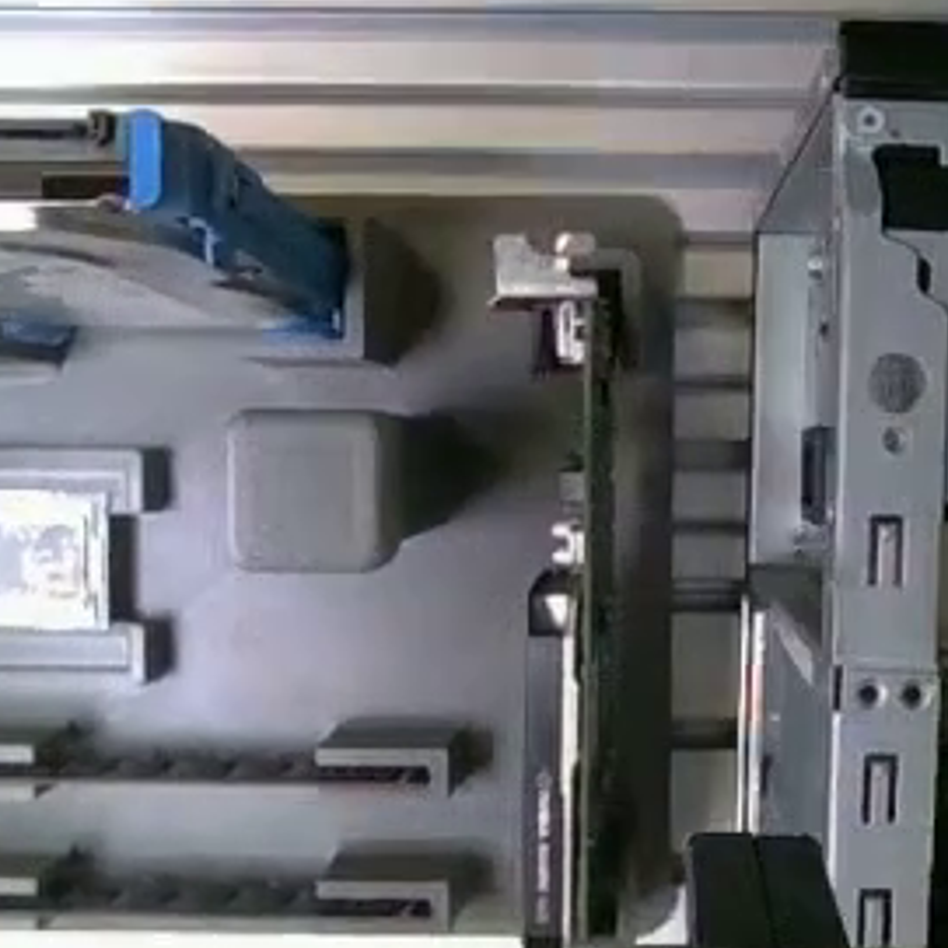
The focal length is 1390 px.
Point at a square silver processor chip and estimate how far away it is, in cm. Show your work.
Pixel: (36, 540)
Edge pixels: (40, 491), (40, 631)
Apparent size = 631 − 491 = 140 px
Actual size ≈ 3.8 cm
Depth = focal length × actual size / apparent size = 1390 × 3.8 / 140 = 37.7 cm
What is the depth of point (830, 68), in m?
0.223
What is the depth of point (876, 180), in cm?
22.0
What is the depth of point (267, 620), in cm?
38.0
